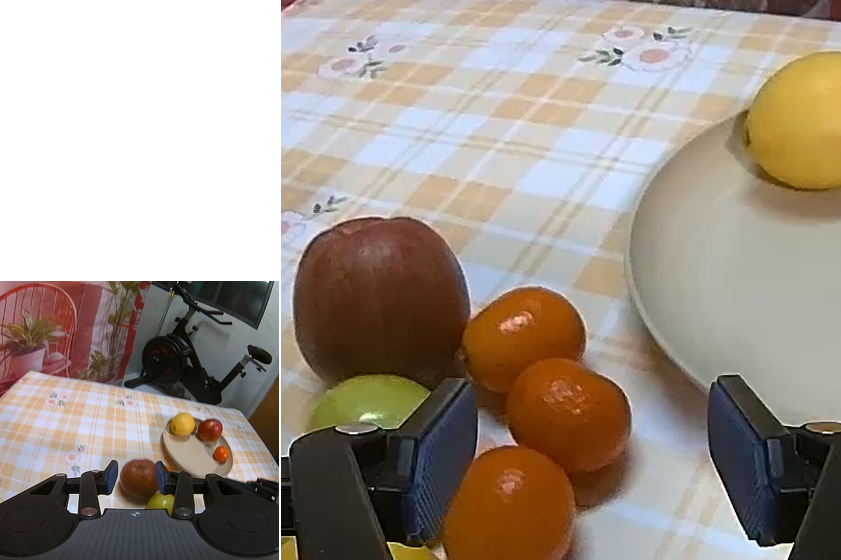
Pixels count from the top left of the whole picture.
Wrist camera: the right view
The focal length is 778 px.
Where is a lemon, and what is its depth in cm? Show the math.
Location: (821, 120)
Endpoints: (820, 52), (820, 191)
Apparent size = 191 - 52 = 139 px
Actual size ~ 5.7 cm
Depth = focal length * actual size / apparent size = 778 * 5.7 / 139 = 31.9 cm
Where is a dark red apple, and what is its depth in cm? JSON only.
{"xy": [380, 301], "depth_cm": 23.8}
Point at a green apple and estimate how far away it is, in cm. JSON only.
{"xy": [369, 406], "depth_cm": 21.3}
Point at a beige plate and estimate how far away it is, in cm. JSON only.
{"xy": [816, 316], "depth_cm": 26.6}
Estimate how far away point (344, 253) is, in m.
0.25
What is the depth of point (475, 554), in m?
0.19
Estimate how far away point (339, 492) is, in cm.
8.0
